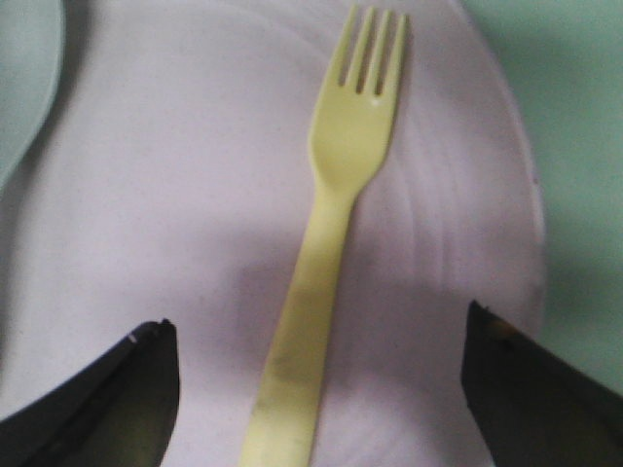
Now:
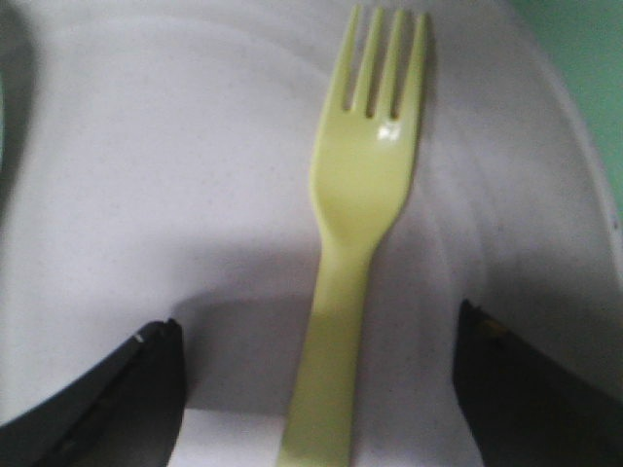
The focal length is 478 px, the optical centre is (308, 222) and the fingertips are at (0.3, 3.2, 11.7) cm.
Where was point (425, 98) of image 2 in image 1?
[403, 82]
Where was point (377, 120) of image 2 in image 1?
[364, 95]
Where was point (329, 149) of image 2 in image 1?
[327, 114]
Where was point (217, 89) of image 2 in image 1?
[239, 61]
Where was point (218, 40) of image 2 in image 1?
[243, 21]
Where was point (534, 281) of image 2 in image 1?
[477, 230]
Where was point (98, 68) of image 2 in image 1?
[143, 34]
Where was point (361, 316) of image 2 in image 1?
[341, 257]
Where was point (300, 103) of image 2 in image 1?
[305, 78]
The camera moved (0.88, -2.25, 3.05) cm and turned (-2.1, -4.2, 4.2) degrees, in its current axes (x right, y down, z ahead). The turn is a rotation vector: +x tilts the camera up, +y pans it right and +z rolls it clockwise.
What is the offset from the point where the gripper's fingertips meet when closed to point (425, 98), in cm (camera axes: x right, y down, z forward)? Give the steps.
Same point in image 1: (403, 82)
Lens distortion: small
With the camera's turn undone = (403, 82) rotated by (2.1, 4.2, -4.2) degrees = (430, 52)
Parallax in y = 52 - 98 = -46 px
Pixels from centre = 52 - 222 = -170 px
Depth = (focal length · move down - pixels from centre · move ahead) / parallax = (478 · (-2.25) - (-170) · 3.05) / (-46) = (-1075.5 - (-518.5)) / (-46) = -557 / (-46) = 12.1 cm
Right of the camera = (x - centre x) · depth / focal length = (425 - 308) · 12.1 / 478 = 3.0 cm
Down from the camera = (y - centre y) · depth / focal length = (98 - 222) · 12.1 / 478 = -3.1 cm
Offset = (right, down, depth) - fingertips = (3.0, -3.1, 12.1) - (0.3, 3.2, 11.7) = (2.7, -6.3, 0.4) cm
If I closed now, would that point be between the fingertips? no
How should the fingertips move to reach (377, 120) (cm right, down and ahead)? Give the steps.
Same point in image 1: (364, 95)
Lens distortion: small
With the camera's turn undone = (364, 95) rotated by (2.1, 4.2, -4.2) degrees = (390, 69)
Parallax in y = 69 - 120 = -51 px
Pixels from centre = 69 - 222 = -153 px
Depth = (focal length · move down - pixels from centre · move ahead) / parallax = (478 · (-2.25) - (-153) · 3.05) / (-51) = (-1075.5 - (-466.65)) / (-51) = -608.85 / (-51) = 11.9 cm
Right of the camera = (x - centre x) · depth / focal length = (377 - 308) · 11.9 / 478 = 1.7 cm
Down from the camera = (y - centre y) · depth / focal length = (120 - 222) · 11.9 / 478 = -2.5 cm
Offset = (right, down, depth) - fingertips = (1.7, -2.5, 11.9) - (0.3, 3.2, 11.7) = (1.4, -5.7, 0.2) cm
If I closed now, would that point be between the fingertips? no
